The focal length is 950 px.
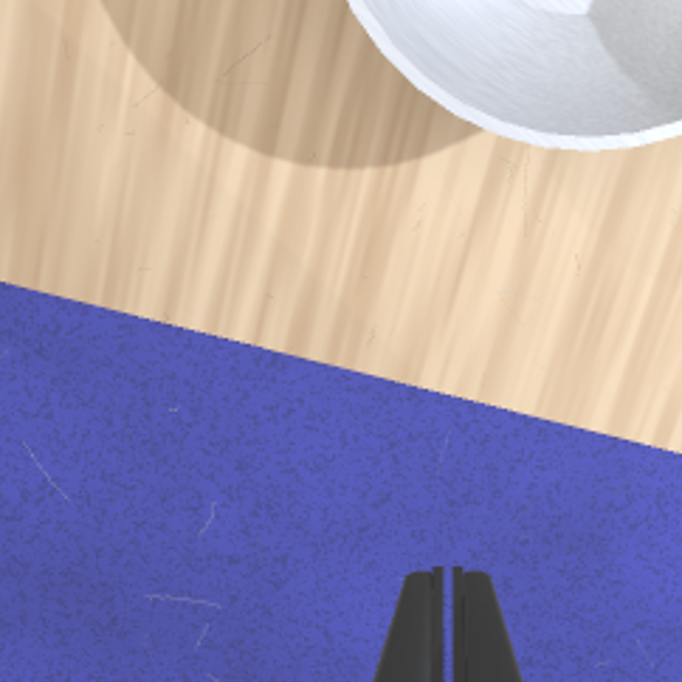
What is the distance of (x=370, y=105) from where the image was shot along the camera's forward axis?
0.241m

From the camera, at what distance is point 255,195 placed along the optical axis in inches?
9.96

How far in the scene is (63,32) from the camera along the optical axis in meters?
0.244

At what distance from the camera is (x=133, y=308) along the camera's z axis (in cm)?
26.9

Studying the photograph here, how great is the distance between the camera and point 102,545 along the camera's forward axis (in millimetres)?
298

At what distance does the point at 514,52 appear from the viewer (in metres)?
0.218
